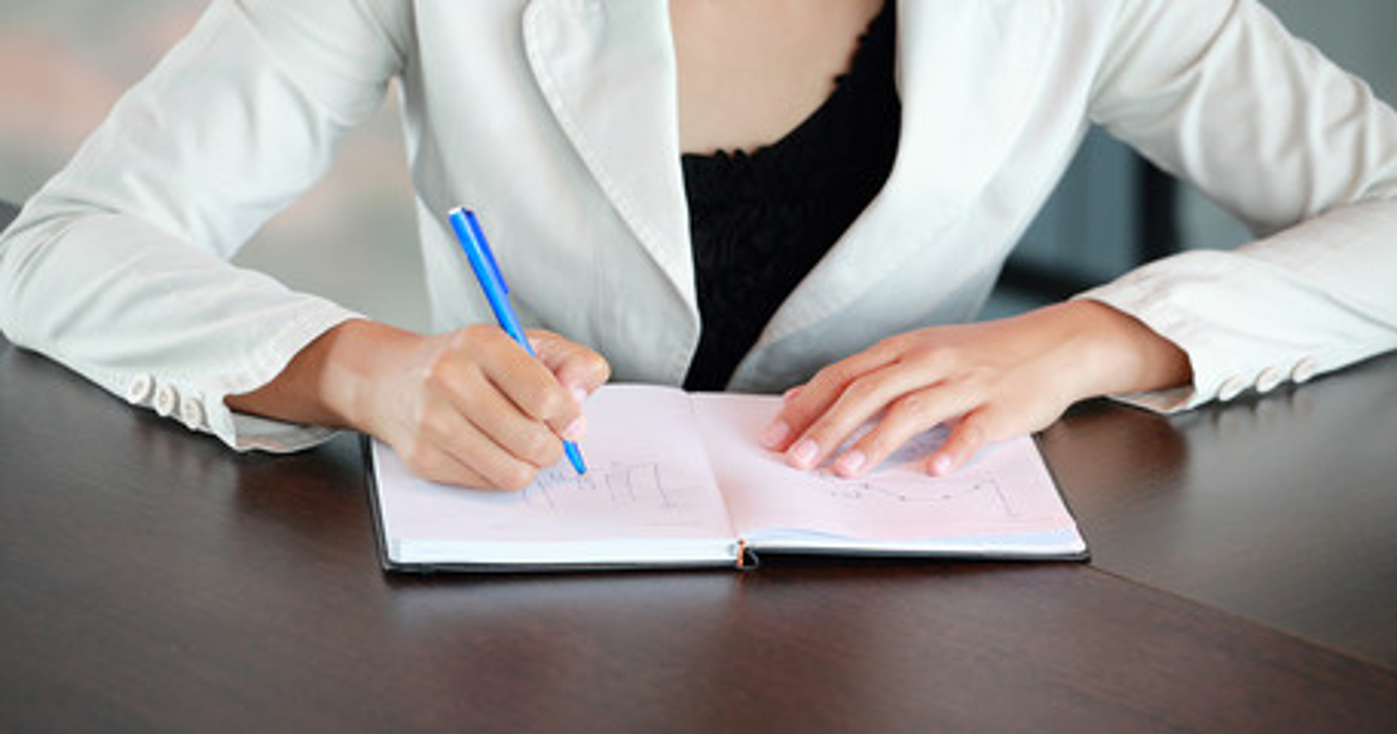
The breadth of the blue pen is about 1.0 cm.
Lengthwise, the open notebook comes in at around 29.1 cm.
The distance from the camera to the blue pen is 104.2 cm.
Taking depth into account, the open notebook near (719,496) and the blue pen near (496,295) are 13.1 cm apart.
